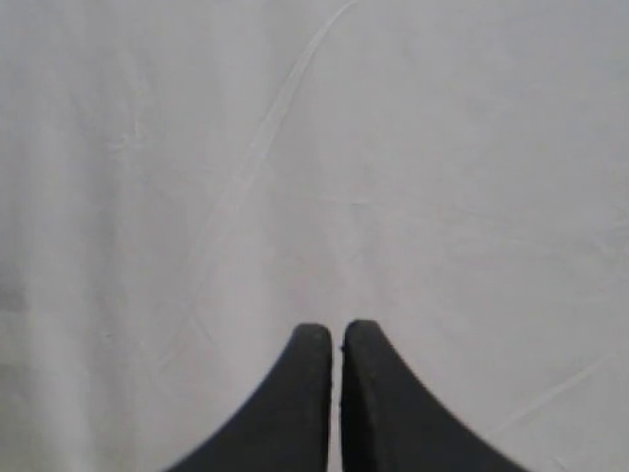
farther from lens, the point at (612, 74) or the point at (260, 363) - the point at (260, 363)
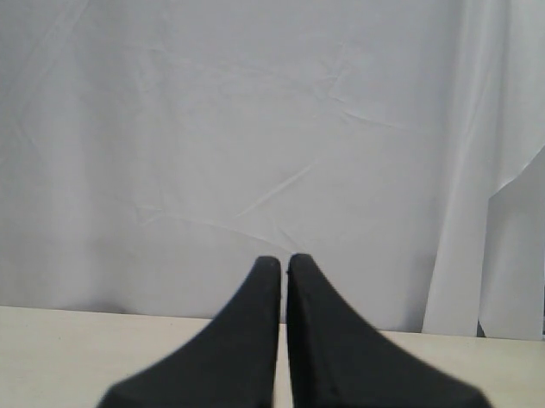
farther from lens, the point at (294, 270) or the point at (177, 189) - the point at (177, 189)
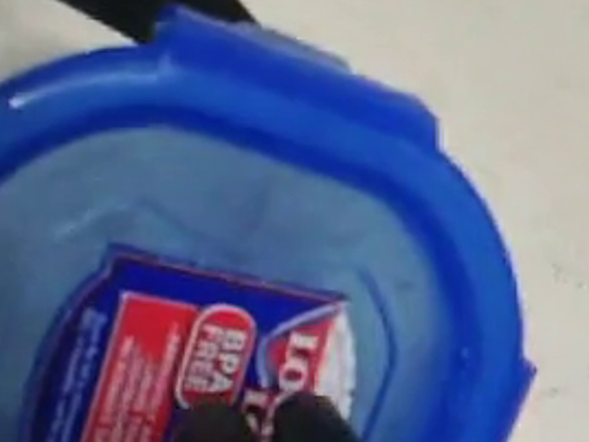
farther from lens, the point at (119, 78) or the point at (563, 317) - the point at (563, 317)
